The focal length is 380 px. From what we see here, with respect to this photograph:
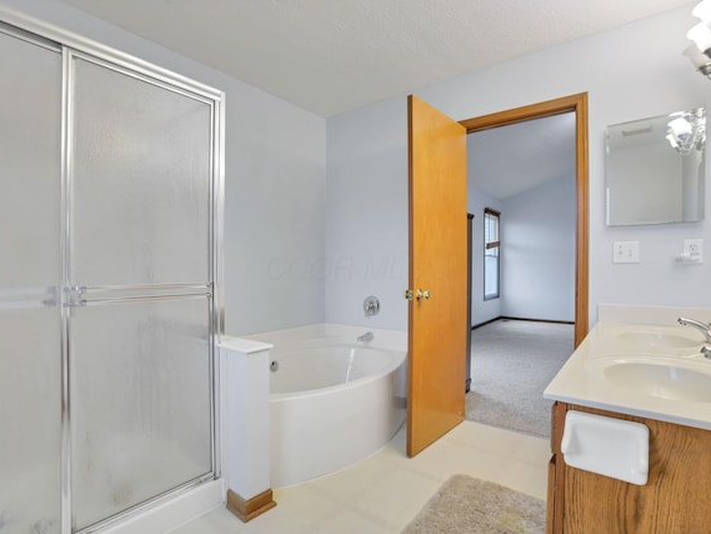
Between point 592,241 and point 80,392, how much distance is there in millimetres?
2551

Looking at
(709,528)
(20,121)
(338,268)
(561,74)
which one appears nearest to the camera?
(709,528)

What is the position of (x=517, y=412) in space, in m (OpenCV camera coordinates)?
(1.21, 1.08, 2.84)

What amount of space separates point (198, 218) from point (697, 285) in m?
2.43

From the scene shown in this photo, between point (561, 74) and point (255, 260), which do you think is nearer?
point (561, 74)

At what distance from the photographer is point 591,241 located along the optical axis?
2.14 metres

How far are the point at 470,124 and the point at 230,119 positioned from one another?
65.4 inches

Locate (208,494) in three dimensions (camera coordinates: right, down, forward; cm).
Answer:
(-68, 104, 170)

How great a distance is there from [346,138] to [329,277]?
3.99 feet

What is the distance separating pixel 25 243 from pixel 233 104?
1714 millimetres

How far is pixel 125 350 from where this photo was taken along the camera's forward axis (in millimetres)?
1501

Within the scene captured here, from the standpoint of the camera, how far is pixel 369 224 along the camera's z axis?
10.2 feet

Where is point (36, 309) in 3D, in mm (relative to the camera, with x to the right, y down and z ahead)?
(-1127, 150, 1294)

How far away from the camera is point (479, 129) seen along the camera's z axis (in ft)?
8.74

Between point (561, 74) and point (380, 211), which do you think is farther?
point (380, 211)

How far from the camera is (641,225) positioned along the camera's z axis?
6.59ft

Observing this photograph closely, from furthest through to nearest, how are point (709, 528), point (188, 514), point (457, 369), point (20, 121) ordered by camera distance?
point (457, 369), point (188, 514), point (20, 121), point (709, 528)

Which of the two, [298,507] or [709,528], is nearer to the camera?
[709,528]

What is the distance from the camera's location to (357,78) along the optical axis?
8.64 ft

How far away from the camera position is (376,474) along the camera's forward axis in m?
2.02

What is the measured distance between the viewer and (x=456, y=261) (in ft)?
8.80

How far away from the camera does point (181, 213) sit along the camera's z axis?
1684mm

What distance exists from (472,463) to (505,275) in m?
6.48
